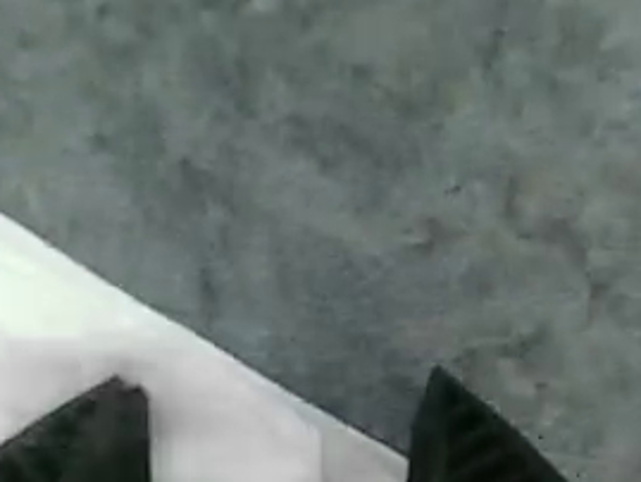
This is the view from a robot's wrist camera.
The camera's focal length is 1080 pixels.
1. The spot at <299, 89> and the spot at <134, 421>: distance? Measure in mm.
Roughly 41 mm.
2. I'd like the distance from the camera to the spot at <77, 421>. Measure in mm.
Roughly 116 mm.
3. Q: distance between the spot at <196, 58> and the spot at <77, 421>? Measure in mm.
Roughly 41 mm.
